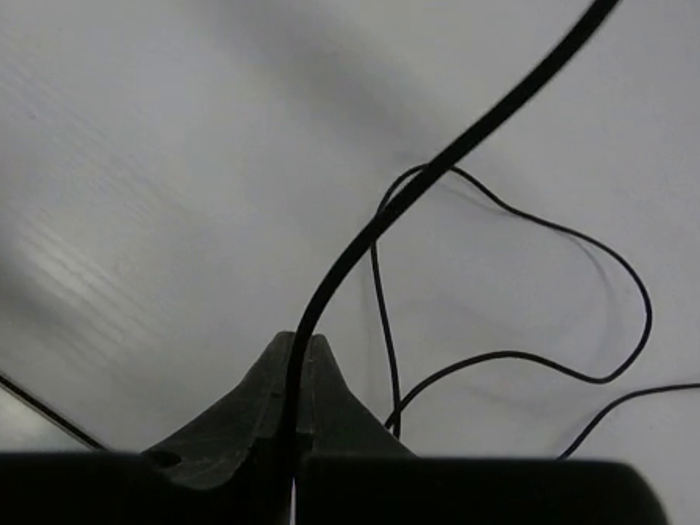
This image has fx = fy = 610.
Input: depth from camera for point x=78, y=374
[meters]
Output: That's 0.203 meters.
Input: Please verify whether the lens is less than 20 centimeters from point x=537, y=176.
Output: No
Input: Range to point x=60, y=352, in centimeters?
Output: 20.3 centimeters or so.
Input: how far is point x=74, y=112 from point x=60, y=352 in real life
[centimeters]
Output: The distance is about 8.9 centimeters.
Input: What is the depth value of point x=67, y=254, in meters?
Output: Its depth is about 0.211 meters.
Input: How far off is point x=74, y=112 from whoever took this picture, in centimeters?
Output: 22.3 centimeters from the camera.
